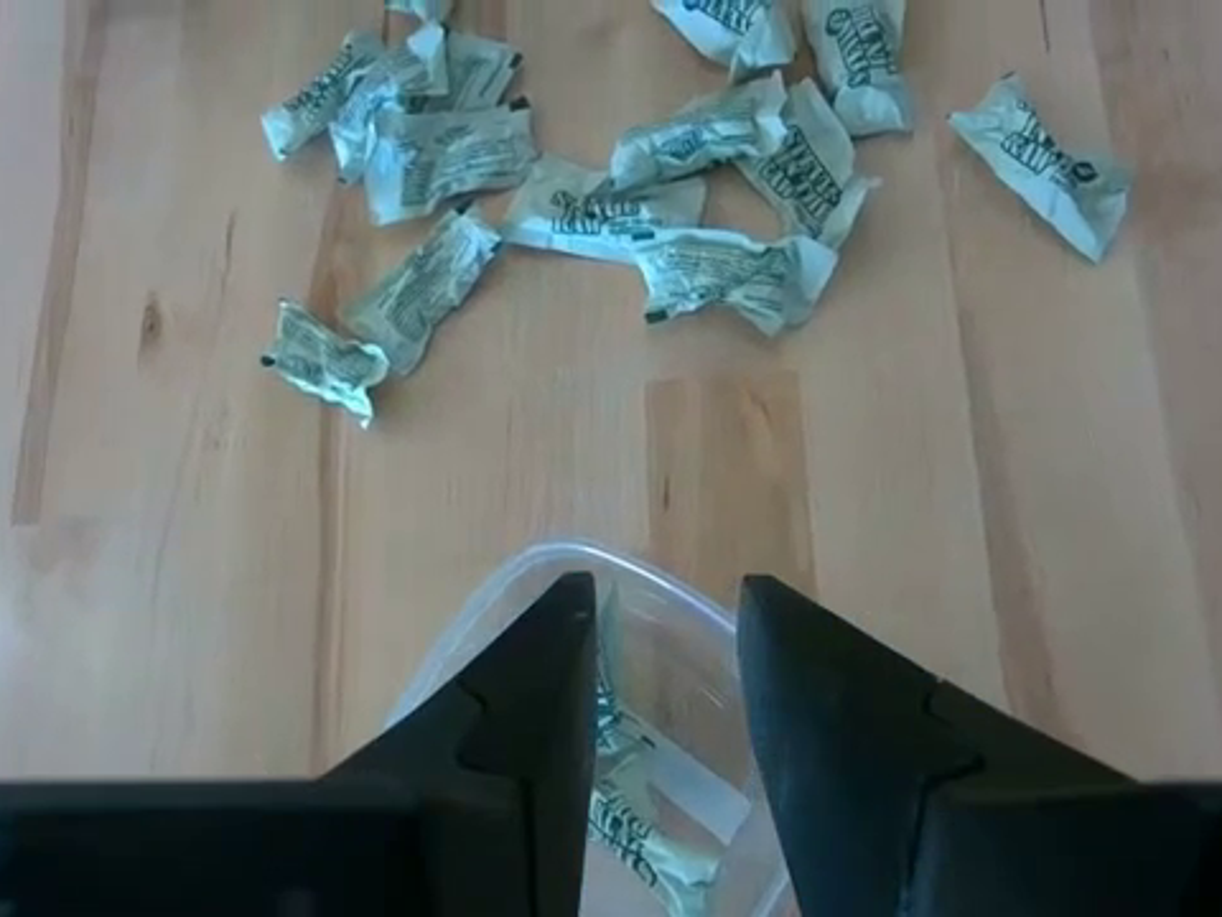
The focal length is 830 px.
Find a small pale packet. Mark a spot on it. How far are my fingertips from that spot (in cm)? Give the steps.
Where the fingertips would meet: pixel (672, 610), depth ≈ 11.0 cm
Small pale packet: pixel (1073, 187), depth ≈ 21.6 cm
Forward = object depth − fingertip depth = 21.6 − 11.0 = 10.6 cm
Right of the fingertips ≈ 11.6 cm
Down from the fingertips ≈ -9.3 cm
Distance = √(forward² + right² + down²) = √(10.6² + 11.6² + (-9.3)²) = 18.3 cm
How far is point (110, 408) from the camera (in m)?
0.28
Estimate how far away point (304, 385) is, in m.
0.25
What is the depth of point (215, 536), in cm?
25.8
